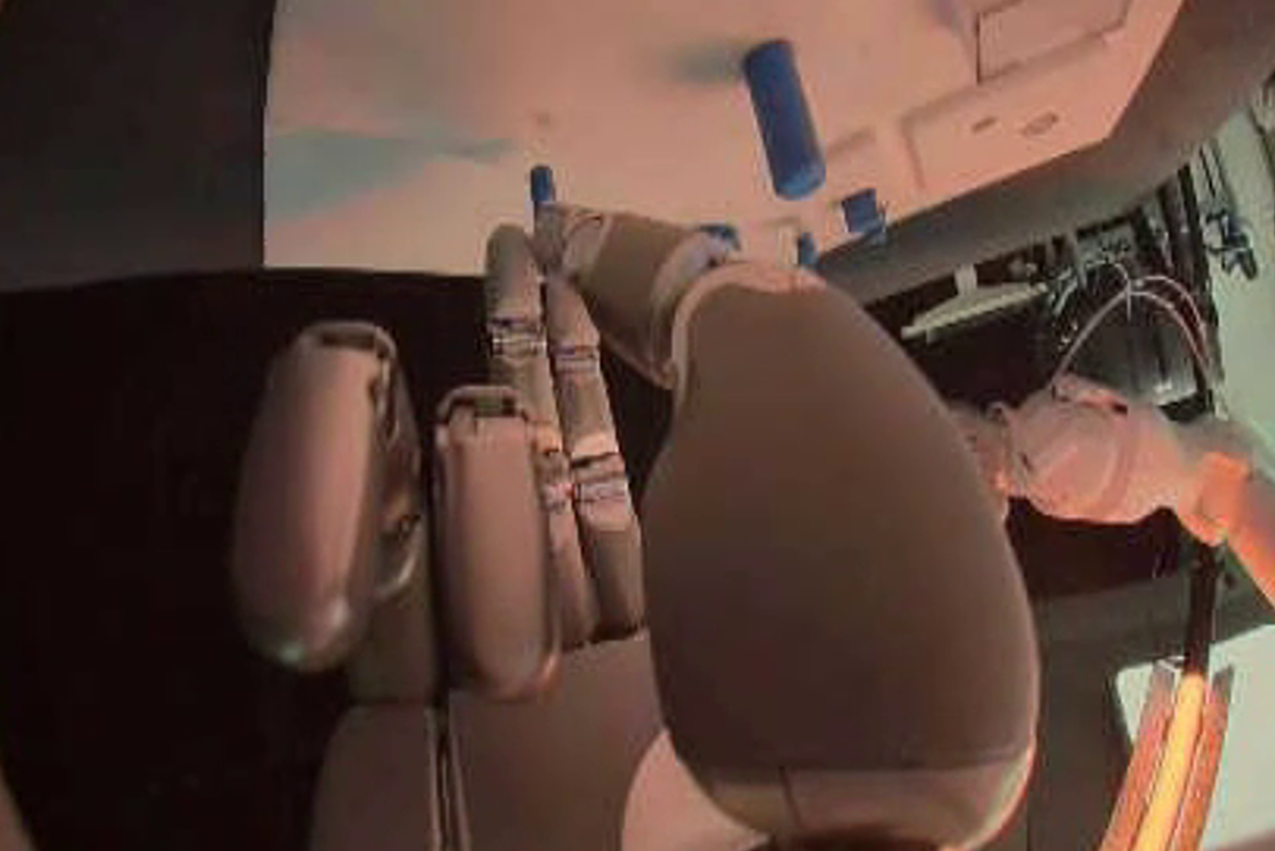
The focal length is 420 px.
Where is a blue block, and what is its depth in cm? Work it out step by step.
Position in the image: (786, 130)
Edge pixels: (765, 46), (804, 195)
Apparent size = √((804 - 765)² + (195 - 46)²) = 154 px
True size ≈ 4.2 cm
Depth = focal length · true size / apparent size = 420 · 4.2 / 154 = 11.5 cm
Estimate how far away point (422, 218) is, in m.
0.16
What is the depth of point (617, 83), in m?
0.13
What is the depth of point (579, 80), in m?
0.12
